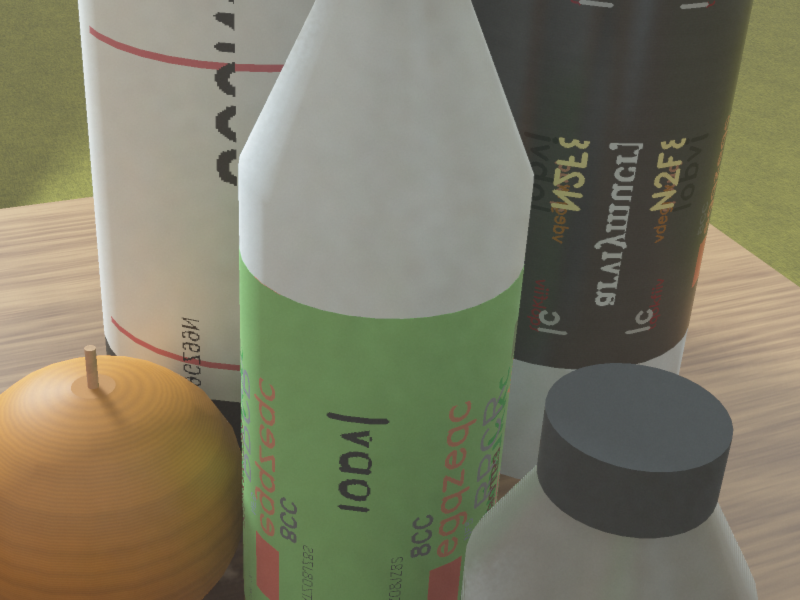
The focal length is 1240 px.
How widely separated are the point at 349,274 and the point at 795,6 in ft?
10.298

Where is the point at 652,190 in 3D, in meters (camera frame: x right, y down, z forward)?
(0.064, -0.028, 0.314)

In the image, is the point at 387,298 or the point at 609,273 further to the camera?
the point at 609,273

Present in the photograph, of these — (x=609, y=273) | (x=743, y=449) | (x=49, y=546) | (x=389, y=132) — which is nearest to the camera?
(x=389, y=132)

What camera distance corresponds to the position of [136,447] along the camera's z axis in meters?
0.269

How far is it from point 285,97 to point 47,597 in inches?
4.79

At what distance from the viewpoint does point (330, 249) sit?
22.2 cm

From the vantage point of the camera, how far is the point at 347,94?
0.217 metres

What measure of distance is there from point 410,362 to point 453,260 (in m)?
0.022

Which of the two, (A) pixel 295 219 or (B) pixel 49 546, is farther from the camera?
(B) pixel 49 546

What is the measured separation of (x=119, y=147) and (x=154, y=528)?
0.299 ft

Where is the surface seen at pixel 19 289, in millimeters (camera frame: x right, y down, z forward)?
(-135, -4, 439)

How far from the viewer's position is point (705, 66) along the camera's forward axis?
303 mm

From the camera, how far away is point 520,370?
1.125ft

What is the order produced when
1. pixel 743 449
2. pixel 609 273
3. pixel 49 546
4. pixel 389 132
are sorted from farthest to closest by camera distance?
pixel 743 449 > pixel 609 273 > pixel 49 546 > pixel 389 132

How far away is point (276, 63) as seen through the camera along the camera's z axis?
0.273m

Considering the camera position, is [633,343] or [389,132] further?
[633,343]

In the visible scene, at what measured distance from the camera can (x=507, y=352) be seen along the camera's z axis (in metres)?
0.251

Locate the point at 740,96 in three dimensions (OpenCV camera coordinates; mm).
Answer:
(693, -414, 2520)

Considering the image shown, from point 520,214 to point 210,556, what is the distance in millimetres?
109

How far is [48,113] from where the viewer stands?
2.252 metres

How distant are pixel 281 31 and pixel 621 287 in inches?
4.57

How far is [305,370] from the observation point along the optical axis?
0.778ft
